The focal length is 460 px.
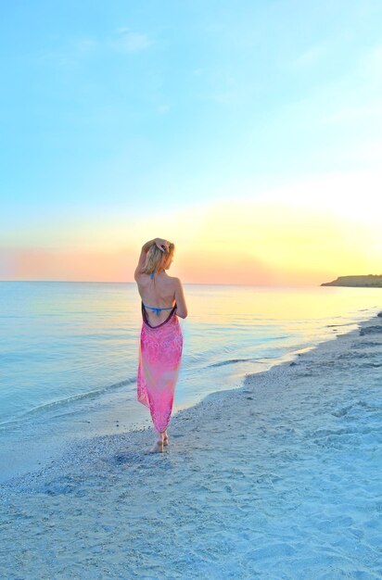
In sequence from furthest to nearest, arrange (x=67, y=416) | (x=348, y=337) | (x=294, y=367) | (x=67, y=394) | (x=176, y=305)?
1. (x=348, y=337)
2. (x=294, y=367)
3. (x=67, y=394)
4. (x=67, y=416)
5. (x=176, y=305)

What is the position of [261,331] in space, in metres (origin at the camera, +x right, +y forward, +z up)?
(3.46, 22.83, -2.04)

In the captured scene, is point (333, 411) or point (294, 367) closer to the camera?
point (333, 411)

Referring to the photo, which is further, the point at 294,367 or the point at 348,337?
the point at 348,337

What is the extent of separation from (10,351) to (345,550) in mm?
14294

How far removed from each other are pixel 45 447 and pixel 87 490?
2.21 m

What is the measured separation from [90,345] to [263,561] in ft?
48.3

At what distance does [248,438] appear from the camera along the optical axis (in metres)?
5.46

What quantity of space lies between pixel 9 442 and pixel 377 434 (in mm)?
4932

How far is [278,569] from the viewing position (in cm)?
289

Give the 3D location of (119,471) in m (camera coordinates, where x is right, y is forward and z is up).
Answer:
(-0.76, 4.88, -1.92)

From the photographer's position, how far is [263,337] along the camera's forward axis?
20.2 meters

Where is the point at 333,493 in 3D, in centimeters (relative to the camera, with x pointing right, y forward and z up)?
(117, 380, -168)

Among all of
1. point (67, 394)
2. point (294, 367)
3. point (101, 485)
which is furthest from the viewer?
point (294, 367)

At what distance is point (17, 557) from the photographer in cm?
322

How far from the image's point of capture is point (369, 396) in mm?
6695

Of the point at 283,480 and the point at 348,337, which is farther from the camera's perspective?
the point at 348,337

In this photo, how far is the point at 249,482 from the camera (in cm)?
416

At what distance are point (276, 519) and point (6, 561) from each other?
1.94m

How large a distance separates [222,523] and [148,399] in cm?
228

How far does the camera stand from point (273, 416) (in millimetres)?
6395

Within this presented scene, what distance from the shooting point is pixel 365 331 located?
758 inches

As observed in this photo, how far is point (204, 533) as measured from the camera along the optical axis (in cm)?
337
